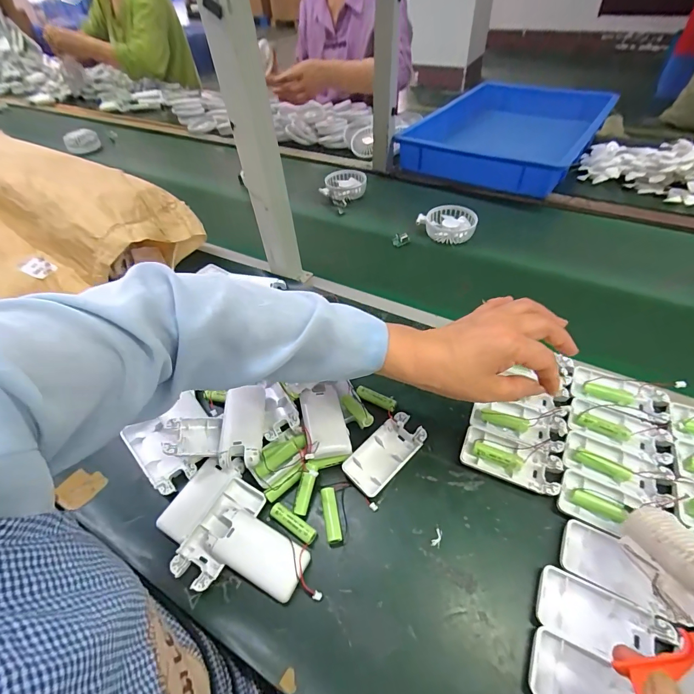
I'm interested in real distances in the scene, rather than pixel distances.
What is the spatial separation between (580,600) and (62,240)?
0.733 meters

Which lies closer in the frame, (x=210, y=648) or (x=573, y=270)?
(x=210, y=648)

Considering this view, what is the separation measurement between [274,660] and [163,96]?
4.991ft

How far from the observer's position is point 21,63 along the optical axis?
1.421 m

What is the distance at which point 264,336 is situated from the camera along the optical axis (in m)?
0.297

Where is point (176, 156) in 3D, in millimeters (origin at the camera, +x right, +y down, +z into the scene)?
(-474, -528, 1016)

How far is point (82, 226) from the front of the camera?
498mm

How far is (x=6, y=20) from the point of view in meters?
1.512

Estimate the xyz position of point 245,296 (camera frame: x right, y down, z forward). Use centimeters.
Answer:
(-8.2, -4.1, 29.7)

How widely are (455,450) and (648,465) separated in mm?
186

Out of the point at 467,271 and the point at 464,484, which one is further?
the point at 467,271

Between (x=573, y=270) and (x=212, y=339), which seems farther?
(x=573, y=270)

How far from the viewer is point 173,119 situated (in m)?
1.160

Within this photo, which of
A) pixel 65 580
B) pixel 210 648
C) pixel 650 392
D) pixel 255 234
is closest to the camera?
pixel 65 580

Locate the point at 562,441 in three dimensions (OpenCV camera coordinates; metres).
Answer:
(0.225, 0.098, 0.383)

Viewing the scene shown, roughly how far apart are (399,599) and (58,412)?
0.987 ft

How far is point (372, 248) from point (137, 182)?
1.298 feet

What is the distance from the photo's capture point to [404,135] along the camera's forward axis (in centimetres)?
79.8

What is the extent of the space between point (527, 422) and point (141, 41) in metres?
1.622

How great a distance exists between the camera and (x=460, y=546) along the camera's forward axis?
0.341 metres

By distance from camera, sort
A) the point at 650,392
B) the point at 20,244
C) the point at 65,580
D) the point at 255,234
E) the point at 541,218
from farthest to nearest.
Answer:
1. the point at 255,234
2. the point at 541,218
3. the point at 20,244
4. the point at 650,392
5. the point at 65,580

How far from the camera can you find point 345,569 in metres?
0.336

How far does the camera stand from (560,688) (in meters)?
0.269
